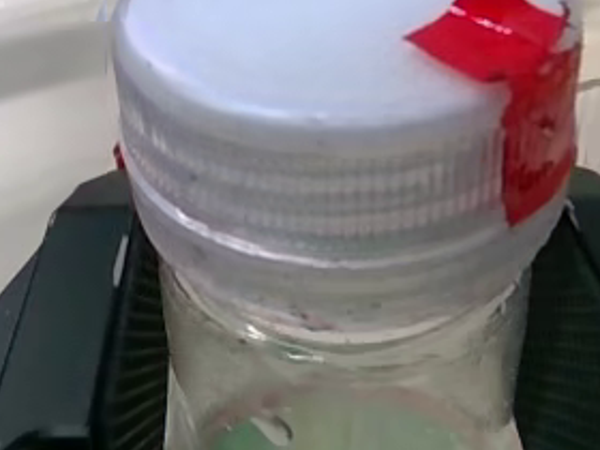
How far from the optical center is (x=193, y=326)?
0.074 meters

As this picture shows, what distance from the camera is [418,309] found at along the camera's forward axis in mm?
65

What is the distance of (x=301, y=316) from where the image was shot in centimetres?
6.5

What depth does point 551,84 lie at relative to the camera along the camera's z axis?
0.059 meters

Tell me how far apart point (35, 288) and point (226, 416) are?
0.023 meters

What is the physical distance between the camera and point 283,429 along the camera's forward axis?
7.8 centimetres

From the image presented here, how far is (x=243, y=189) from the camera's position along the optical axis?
5.8 cm

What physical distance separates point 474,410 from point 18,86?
35.9 centimetres

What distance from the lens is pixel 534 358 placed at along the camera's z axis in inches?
3.15

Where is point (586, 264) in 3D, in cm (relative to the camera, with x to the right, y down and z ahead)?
(2.3, 0.3, 7.0)

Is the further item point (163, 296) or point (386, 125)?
point (163, 296)

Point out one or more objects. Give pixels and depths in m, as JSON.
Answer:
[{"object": "cap", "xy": [343, 69], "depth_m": 0.058}]

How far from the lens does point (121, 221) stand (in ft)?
0.240

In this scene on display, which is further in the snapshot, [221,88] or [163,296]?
[163,296]

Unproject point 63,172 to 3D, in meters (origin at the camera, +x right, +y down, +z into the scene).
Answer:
(-0.099, -0.022, 0.347)

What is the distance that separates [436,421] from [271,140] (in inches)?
1.38
